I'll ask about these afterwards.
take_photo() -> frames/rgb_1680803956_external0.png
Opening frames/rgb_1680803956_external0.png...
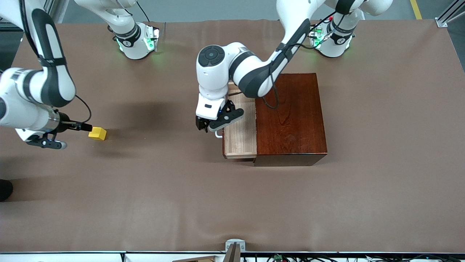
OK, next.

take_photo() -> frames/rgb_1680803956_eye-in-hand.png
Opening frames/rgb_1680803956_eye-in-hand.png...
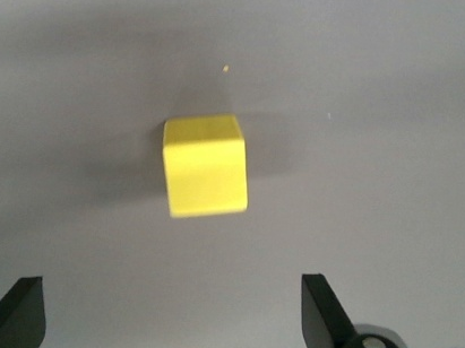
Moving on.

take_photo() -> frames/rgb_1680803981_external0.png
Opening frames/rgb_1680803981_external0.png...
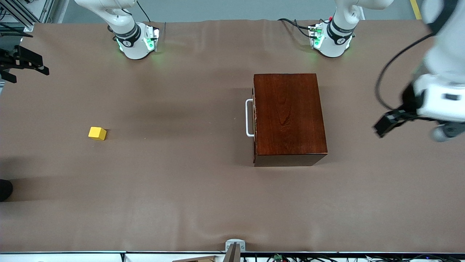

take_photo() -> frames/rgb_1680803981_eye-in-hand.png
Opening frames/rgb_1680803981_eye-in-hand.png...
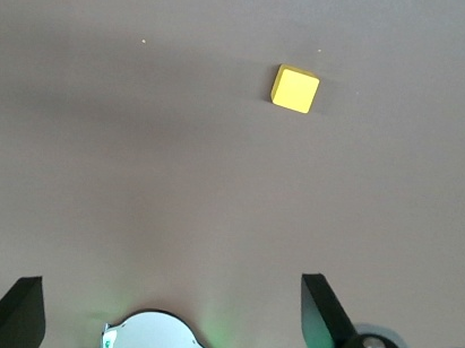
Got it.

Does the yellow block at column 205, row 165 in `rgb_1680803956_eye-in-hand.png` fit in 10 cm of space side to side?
yes
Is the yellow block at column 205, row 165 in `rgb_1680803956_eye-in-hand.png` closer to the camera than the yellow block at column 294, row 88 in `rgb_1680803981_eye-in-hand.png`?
yes
